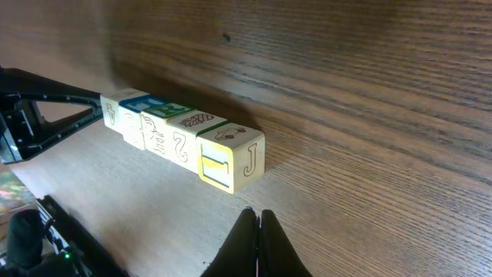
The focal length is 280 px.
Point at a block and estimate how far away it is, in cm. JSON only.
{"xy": [232, 145], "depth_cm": 15.6}
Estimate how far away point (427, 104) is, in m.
0.12
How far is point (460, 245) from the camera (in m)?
0.12
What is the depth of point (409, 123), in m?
0.12
